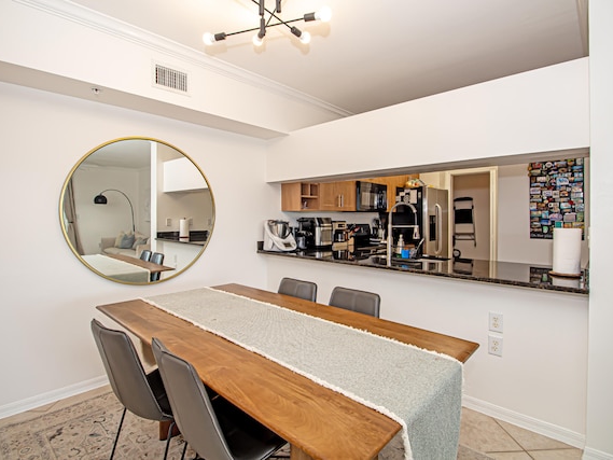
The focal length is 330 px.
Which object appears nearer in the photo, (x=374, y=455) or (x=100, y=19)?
(x=374, y=455)

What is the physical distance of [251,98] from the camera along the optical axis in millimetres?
3204

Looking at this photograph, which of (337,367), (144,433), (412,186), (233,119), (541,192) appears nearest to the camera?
(337,367)

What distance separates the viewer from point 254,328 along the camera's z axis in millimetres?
1682

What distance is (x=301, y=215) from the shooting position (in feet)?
14.2

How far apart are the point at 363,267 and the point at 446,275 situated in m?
0.78

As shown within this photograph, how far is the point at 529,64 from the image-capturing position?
9.85 feet

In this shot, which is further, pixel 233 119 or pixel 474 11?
pixel 233 119

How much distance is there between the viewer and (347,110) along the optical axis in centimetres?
425

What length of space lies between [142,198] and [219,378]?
2.17 meters

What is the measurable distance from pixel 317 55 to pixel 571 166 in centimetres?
323

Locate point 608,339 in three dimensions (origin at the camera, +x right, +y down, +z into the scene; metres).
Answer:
(1.59, 0.58, 1.78)

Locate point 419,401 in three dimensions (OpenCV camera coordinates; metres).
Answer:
(0.35, 0.54, 1.03)

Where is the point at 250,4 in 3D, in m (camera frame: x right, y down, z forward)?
(-0.37, -1.48, 2.12)

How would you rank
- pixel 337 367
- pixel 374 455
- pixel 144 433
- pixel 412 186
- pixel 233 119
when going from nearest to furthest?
pixel 374 455 → pixel 337 367 → pixel 144 433 → pixel 233 119 → pixel 412 186

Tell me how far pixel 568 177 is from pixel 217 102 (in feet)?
13.1

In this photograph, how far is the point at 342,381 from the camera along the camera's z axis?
3.75 ft

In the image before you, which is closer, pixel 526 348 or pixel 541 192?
pixel 526 348

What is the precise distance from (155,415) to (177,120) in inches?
99.0

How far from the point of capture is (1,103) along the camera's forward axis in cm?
214

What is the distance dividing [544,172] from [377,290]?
9.47 feet

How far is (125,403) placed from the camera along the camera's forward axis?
59.9 inches

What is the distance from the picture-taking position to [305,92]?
3.60 meters
